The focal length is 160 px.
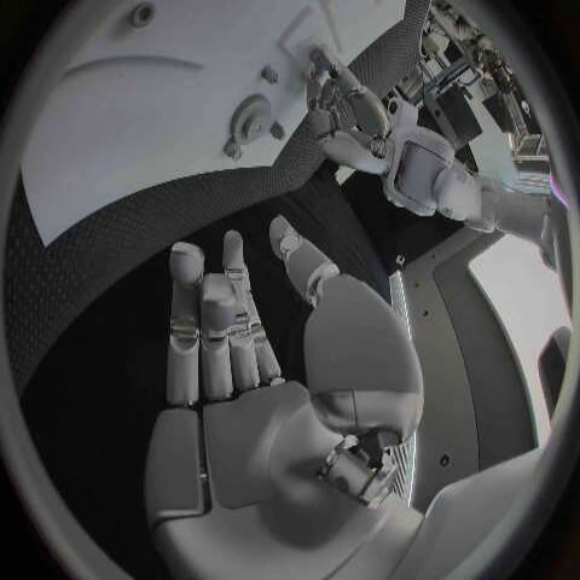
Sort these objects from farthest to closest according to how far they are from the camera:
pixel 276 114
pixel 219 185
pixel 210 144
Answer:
pixel 219 185 → pixel 276 114 → pixel 210 144

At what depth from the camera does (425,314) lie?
142.1 cm

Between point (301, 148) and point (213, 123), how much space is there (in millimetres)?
307

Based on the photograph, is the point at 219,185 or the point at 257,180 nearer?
the point at 219,185

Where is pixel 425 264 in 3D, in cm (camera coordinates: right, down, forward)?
(199.3, -28.6, 181.0)

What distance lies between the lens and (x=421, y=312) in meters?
1.50

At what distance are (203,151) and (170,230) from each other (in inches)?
4.90

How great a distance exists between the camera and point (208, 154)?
166mm

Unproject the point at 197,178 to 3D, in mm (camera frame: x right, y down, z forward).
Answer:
(-128, -128, 192)

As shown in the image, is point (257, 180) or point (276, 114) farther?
point (257, 180)

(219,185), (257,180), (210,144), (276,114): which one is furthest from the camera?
(257,180)

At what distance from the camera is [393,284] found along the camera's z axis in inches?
83.14

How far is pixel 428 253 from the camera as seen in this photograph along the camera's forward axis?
6.130 feet

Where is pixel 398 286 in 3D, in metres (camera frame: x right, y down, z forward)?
(1.604, -0.022, 2.018)

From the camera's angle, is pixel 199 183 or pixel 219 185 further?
pixel 219 185

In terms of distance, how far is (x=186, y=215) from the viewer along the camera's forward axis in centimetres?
23.2

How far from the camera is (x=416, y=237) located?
1887 millimetres

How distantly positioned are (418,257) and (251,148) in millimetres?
2749

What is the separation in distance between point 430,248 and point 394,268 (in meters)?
0.65

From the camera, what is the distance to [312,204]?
1417 millimetres

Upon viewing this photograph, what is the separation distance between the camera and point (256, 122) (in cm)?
16.0

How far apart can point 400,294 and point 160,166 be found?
2449 mm

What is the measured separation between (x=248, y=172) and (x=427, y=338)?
6.189ft
